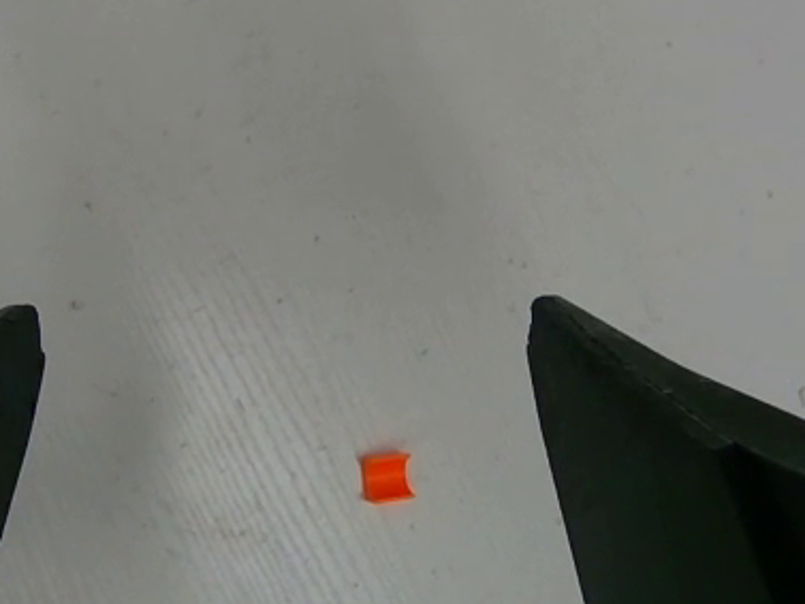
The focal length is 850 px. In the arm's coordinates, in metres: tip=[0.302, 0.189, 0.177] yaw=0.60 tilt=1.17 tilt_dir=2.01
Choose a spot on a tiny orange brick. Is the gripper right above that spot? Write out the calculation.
Tiny orange brick: at (385, 474)
Spot straight below the gripper: (144, 380)
Offset right in the picture ≈ 0.088 m
Offset up in the picture ≈ -0.033 m
Picture right, in the arm's axes = (cos(yaw), sin(yaw)) = (cos(0.60), sin(0.60)) = (0.825, 0.565)
Picture up, in the arm's axes = (-sin(yaw), cos(yaw)) = (-0.565, 0.825)
Move = offset right · picture right + offset up · picture up = 0.088 · (0.825, 0.565) + (-0.033) · (-0.565, 0.825) = (0.091, 0.022) m
New position = tip + move = (0.302, 0.189) + (0.091, 0.022) = (0.393, 0.211) m
Distance to move = √(0.091² + 0.022²) = 0.094 m
Lined up (within 0.02 m)? 0.094 ≥ 0.02, so no
